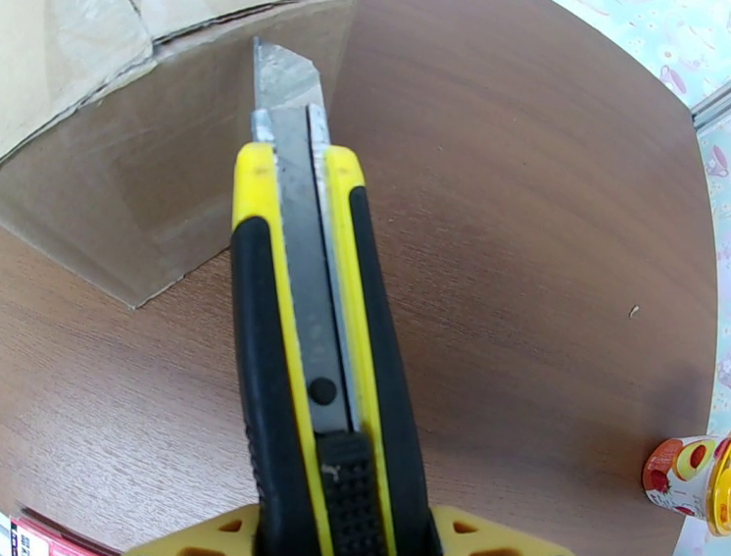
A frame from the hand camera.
In camera coordinates, the yellow-and-black utility knife at [308, 326] has a depth of 0.08 metres.
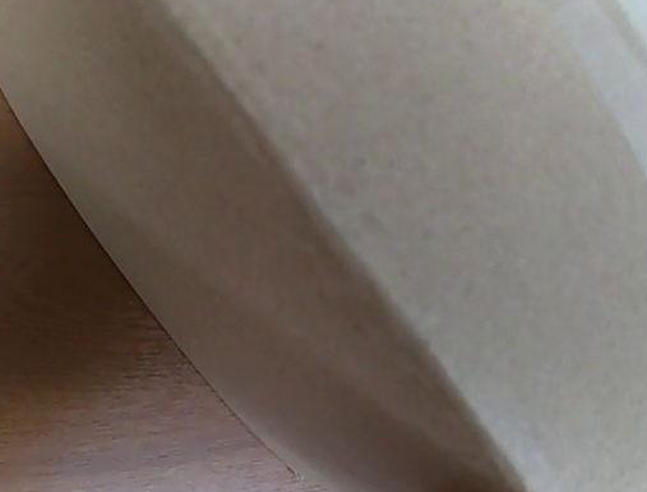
In camera coordinates, point [50, 335] has a depth of 0.18 metres.
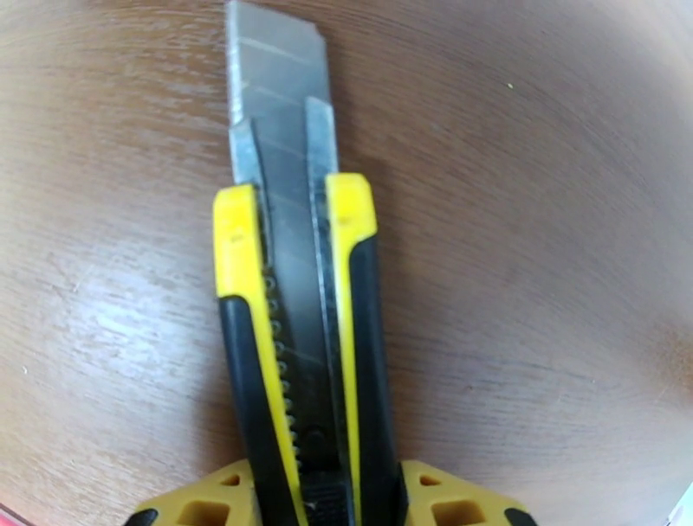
In camera coordinates, the yellow-and-black utility knife at [294, 303] has a depth of 0.06 metres.
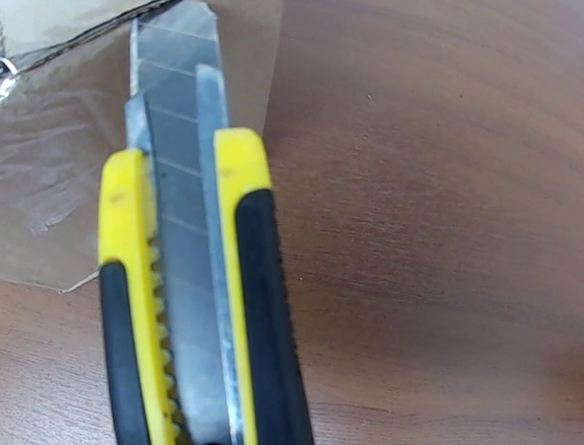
In camera coordinates, point [547, 186] has a depth of 0.26 metres.
